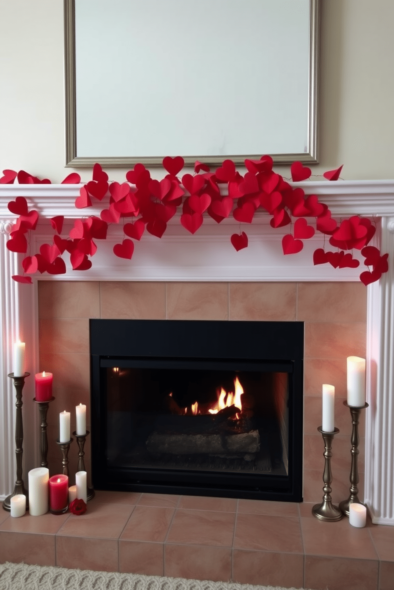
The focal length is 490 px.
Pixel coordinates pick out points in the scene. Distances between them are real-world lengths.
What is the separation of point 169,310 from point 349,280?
69cm

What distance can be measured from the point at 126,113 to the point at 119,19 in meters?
0.35

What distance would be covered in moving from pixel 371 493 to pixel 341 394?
36 cm

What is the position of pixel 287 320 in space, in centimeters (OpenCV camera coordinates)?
(34, 10, 188)

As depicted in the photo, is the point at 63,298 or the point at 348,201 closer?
the point at 348,201

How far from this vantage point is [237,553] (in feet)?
5.35

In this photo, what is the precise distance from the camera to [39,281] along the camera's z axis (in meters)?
1.99

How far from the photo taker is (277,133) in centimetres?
183

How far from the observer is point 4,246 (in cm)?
189

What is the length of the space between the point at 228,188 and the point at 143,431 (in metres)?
1.12

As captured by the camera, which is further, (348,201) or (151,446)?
(151,446)

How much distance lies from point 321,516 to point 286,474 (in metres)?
0.22

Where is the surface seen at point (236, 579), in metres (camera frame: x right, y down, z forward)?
(0.13, 0.95, 1.64)

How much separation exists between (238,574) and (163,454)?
0.60 m

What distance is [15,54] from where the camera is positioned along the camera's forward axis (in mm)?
1935

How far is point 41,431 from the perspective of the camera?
1953mm

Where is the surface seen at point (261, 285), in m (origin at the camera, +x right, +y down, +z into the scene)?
(0.25, -0.04, 1.88)

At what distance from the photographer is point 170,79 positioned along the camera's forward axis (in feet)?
6.12

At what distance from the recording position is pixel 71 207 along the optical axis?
1.77 m

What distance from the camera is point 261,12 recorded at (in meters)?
1.80

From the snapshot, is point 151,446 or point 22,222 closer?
point 22,222
